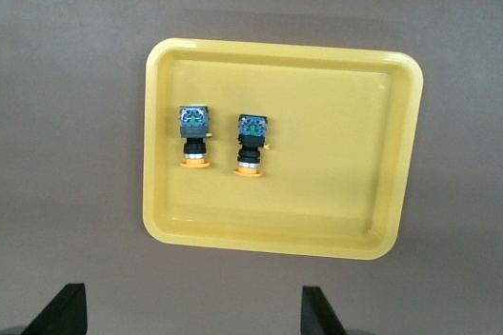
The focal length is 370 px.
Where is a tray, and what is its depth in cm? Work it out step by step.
Pixel: (339, 107)
Opposite edges: (145, 139), (409, 157)
Size in pixels = √((409 − 145)² + (157 − 139)²) = 265 px
Physical size ≈ 33.4 cm
Distance from the camera = focal length × physical size ÷ size in pixels = 370 × 33.4 ÷ 265 = 46.6 cm
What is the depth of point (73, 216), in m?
0.53
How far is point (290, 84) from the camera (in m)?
0.47
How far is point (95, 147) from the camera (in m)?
0.50
